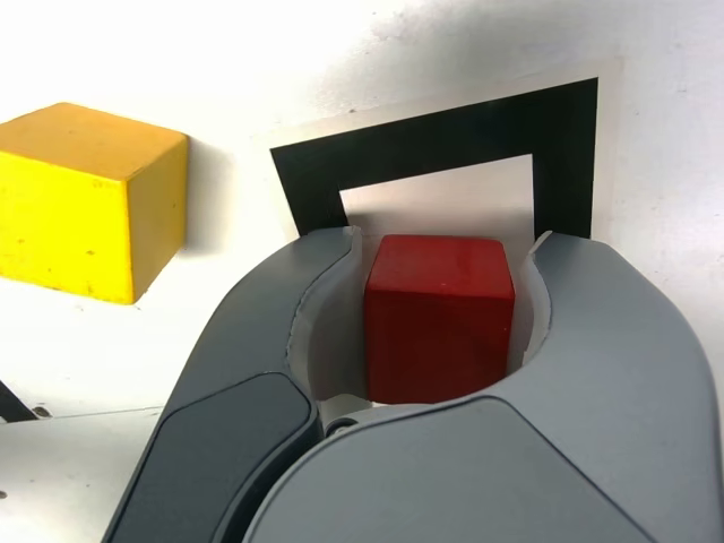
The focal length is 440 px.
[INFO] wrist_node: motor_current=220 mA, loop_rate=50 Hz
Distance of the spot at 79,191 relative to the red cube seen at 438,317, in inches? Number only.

3.8

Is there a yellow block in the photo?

Yes, there is.

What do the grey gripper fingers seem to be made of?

Plastic

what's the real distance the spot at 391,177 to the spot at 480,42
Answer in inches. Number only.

1.8

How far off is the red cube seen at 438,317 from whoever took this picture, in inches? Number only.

4.5

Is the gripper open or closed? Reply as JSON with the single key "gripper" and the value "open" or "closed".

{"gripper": "open"}

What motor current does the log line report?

The log line reports a motor current of 220 mA.

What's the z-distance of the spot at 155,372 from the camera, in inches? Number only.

7.9

